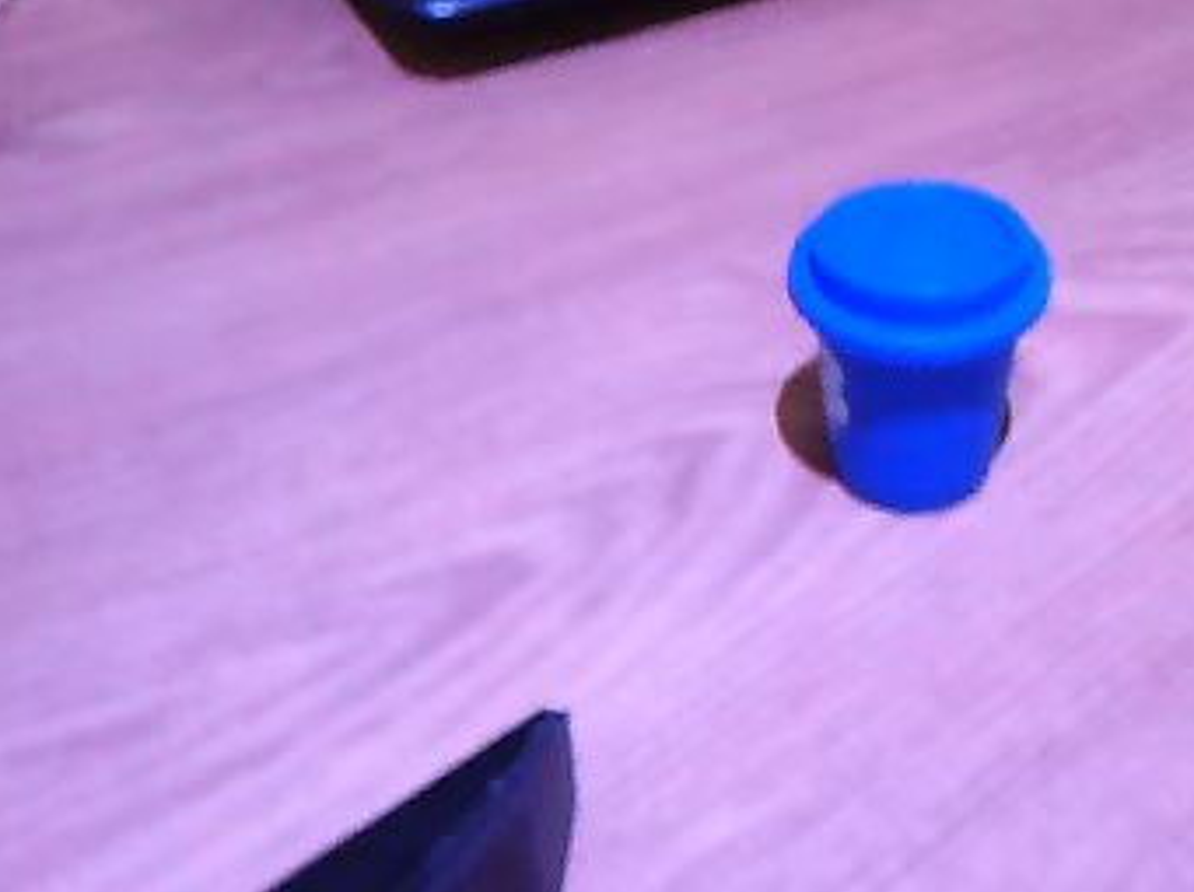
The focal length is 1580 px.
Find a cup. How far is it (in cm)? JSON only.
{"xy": [919, 281], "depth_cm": 20.8}
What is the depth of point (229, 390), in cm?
26.0
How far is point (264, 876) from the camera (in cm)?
19.1
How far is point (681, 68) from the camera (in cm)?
34.3
